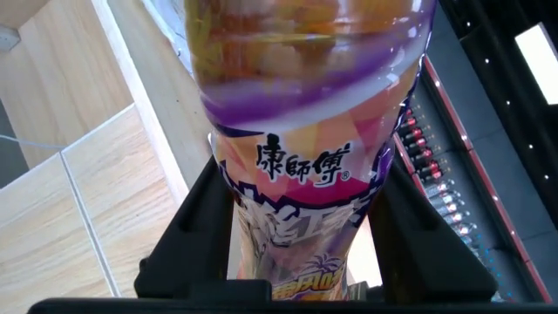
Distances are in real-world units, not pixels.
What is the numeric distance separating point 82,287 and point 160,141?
0.741 ft

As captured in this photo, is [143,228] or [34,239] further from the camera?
[34,239]

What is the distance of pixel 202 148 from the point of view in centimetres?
36.3

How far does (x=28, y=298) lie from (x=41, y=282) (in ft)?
0.138

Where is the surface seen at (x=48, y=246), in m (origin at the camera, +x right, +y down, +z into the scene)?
(-0.303, 0.116, 0.382)

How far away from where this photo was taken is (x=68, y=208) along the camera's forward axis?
0.361 m

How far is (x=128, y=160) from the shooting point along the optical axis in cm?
31.7

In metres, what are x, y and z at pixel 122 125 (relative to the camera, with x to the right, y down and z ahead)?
(-0.169, -0.037, 0.315)

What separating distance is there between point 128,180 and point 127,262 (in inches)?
3.80

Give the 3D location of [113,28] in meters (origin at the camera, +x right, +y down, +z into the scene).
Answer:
(-0.177, -0.143, 0.311)

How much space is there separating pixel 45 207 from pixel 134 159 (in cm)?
17.4

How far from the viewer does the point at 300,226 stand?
84 millimetres

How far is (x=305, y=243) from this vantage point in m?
0.091

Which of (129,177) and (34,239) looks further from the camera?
(34,239)

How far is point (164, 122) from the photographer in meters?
0.320

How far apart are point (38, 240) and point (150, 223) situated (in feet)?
0.664

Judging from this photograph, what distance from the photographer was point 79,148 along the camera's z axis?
13.57 inches

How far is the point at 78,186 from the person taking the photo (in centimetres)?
35.1

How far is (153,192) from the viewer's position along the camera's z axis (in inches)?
12.13

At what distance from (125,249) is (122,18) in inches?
10.55

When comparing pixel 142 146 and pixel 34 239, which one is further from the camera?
pixel 34 239
